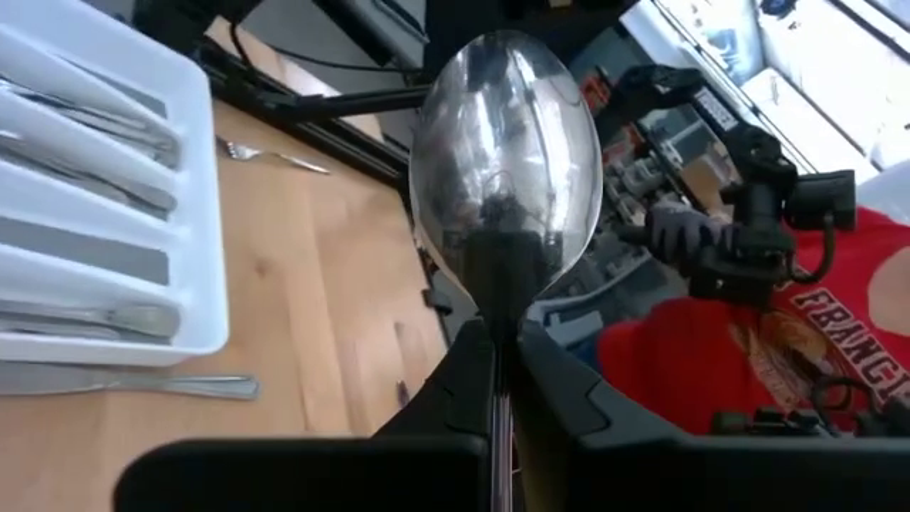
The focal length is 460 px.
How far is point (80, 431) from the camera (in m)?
0.260
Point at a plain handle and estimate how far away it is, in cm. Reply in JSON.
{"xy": [216, 386], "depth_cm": 33.3}
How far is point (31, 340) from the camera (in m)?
0.235
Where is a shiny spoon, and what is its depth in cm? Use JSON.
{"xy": [506, 177], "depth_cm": 9.5}
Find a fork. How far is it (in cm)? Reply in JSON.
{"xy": [242, 154], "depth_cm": 48.7}
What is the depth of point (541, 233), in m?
0.094
